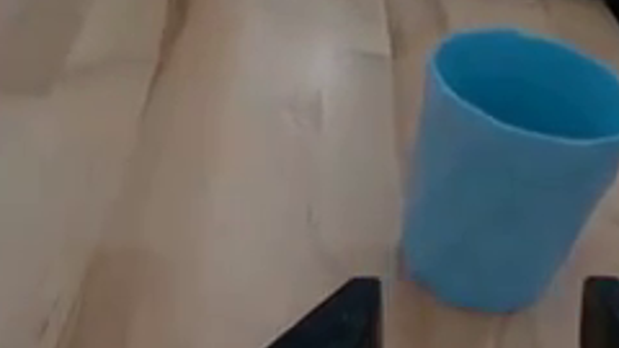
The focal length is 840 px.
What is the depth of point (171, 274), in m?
0.342
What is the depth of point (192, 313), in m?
0.328
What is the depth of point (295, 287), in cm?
35.1
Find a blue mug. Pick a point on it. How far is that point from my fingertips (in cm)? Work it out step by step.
Where the fingertips would meet: pixel (493, 321), depth ≈ 11.0 cm
Blue mug: pixel (517, 168), depth ≈ 31.2 cm
Ahead = object depth − fingertip depth = 31.2 − 11.0 = 20.2 cm
Right of the fingertips ≈ 2.8 cm
Down from the fingertips ≈ -2.2 cm
Total distance = √(ahead² + right² + down²) = √(20.2² + 2.8² + (-2.2)²) = 20.5 cm
